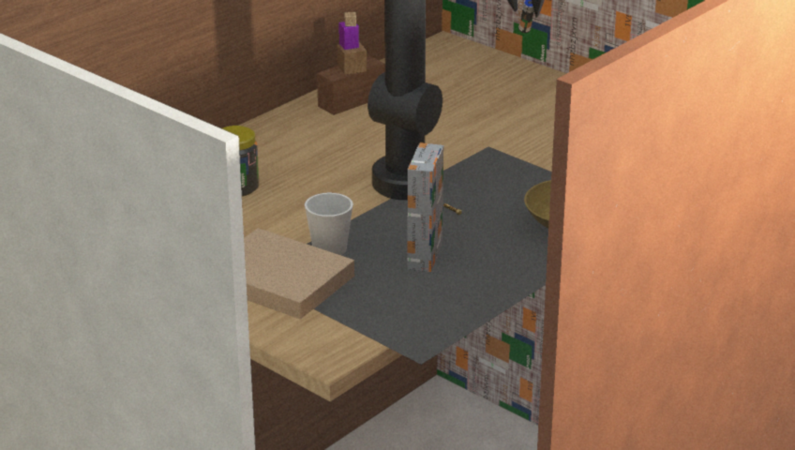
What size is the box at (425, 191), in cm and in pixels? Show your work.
Physical size ≈ 19.2 cm
Endpoints: (425, 143), (425, 271)
Size in the image = 271 - 143 = 128 px
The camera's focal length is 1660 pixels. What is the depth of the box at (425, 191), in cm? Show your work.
Depth = focal length × physical size / size in the image = 1660 × 19.2 / 128 = 249.0 cm
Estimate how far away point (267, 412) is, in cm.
327.7
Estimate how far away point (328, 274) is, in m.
2.436
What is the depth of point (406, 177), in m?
2.683
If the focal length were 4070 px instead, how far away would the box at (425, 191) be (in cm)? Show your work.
Depth = focal length × physical size / size in the image = 4070 × 19.2 / 128 = 610.5 cm
